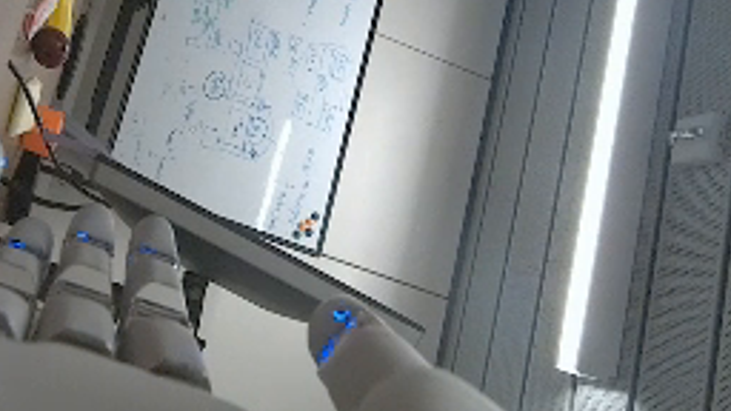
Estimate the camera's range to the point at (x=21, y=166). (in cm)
roughly 98.4 centimetres
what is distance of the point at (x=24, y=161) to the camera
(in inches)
roughly 38.7 inches
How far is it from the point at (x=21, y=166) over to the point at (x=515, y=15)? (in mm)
roughly 2262 millimetres
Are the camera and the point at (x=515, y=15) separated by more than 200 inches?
no
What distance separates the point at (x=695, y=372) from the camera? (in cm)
roughly 172.5 centimetres
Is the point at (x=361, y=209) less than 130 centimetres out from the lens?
no
